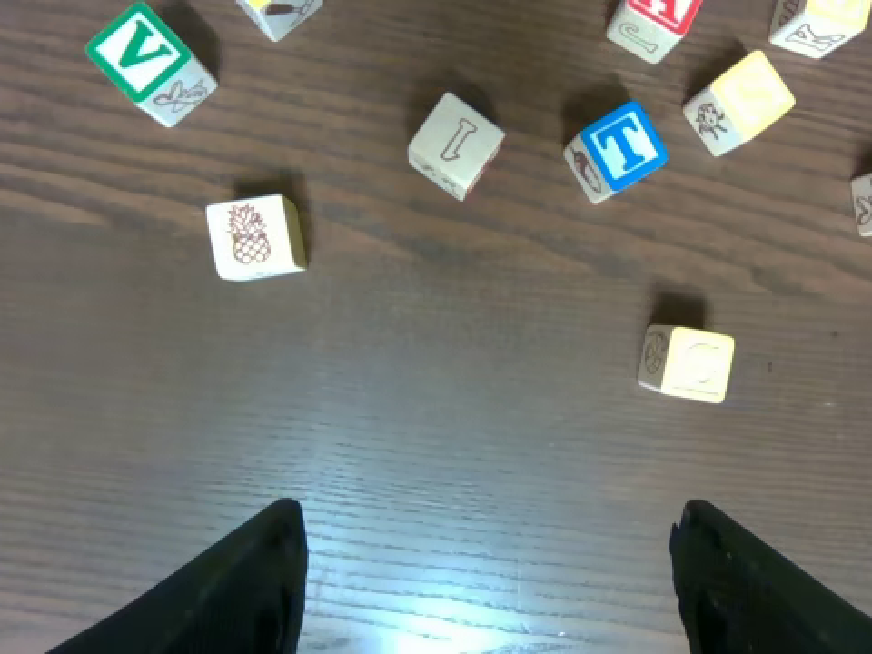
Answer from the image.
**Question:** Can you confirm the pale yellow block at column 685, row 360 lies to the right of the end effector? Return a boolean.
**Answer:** True

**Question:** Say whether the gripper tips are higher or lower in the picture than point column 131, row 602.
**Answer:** The gripper tips are higher in the picture.

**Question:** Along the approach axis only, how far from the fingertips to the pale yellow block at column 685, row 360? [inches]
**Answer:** 6.1 inches more.

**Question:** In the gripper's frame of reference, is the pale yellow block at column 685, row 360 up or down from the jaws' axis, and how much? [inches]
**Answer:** Go 2.1 inches down.

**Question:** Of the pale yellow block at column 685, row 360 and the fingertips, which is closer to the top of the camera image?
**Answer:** The pale yellow block at column 685, row 360 is closer to the top edge than the fingertips.

